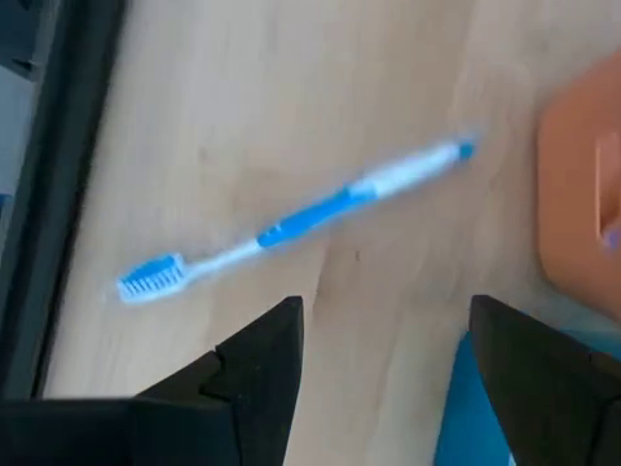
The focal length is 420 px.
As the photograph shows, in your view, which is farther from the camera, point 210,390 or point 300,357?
point 300,357

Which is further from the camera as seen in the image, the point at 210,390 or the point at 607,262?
the point at 607,262

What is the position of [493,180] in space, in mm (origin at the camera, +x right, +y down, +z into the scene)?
(97, -28, 214)

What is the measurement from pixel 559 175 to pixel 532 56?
6.7 cm

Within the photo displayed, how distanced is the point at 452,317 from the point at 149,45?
19.7 centimetres

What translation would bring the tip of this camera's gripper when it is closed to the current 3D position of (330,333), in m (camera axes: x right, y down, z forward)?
(-0.009, 0.030, 0.104)

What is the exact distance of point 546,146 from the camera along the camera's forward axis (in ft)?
0.687

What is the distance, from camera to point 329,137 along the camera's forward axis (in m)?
0.204

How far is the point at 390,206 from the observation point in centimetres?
21.0

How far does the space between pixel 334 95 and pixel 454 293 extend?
0.390 ft

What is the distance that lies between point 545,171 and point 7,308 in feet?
0.839

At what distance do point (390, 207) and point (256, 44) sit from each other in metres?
0.100

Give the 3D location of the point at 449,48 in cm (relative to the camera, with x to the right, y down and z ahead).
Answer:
(7.0, -9.3, 20.7)

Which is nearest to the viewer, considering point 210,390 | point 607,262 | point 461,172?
point 210,390

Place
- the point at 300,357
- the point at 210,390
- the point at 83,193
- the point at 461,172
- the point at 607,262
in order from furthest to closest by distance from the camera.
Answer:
the point at 461,172 → the point at 83,193 → the point at 607,262 → the point at 300,357 → the point at 210,390

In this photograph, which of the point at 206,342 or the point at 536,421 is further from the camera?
the point at 206,342

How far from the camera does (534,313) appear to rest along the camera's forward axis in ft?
0.732

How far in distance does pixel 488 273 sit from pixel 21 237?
21.7 cm

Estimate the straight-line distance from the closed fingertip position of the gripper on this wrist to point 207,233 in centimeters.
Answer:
11.6

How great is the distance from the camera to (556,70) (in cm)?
21.4

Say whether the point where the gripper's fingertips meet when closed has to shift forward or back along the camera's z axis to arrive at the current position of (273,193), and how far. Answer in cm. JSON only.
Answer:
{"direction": "forward", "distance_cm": 9.5}

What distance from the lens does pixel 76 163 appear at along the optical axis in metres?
0.182

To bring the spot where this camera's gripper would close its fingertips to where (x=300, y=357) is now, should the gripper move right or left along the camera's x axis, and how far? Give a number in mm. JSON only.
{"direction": "left", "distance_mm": 22}

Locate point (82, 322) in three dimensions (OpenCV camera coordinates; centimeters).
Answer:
(-10.3, 4.1, 19.8)

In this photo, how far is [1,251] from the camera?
17.7cm

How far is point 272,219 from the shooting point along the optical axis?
0.668 ft

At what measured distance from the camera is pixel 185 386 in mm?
64
